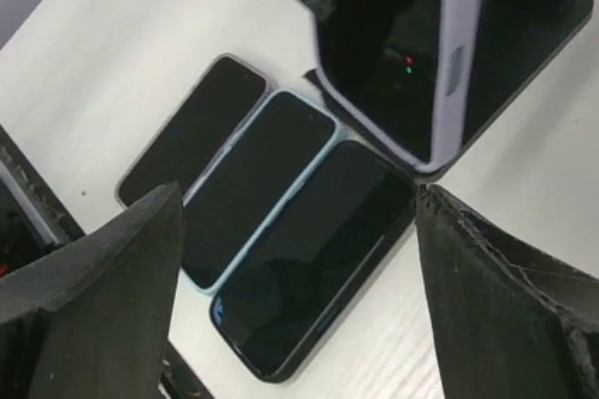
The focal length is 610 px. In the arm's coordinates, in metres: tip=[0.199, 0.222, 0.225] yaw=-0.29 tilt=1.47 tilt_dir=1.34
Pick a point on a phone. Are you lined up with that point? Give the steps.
Phone: pixel (318, 252)
Spot straight below the gripper: (498, 362)
Gap right in the picture ≈ -0.097 m
Gap up in the picture ≈ 0.072 m
Picture right, in the arm's axes = (cos(yaw), sin(yaw)) = (cos(-0.29), sin(-0.29)) = (0.958, -0.286)
Picture up, in the arm's axes = (-sin(yaw), cos(yaw)) = (0.286, 0.958)
Move = gap right · picture right + gap up · picture up = -0.097 · (0.958, -0.286) + 0.072 · (0.286, 0.958) = (-0.072, 0.097) m
New position = tip + move = (0.199, 0.222) + (-0.072, 0.097) = (0.127, 0.319) m
Length of the move = √((-0.072)² + 0.097²) = 0.121 m
Lined up (within 0.02 m)? 0.121 ≥ 0.02, so no
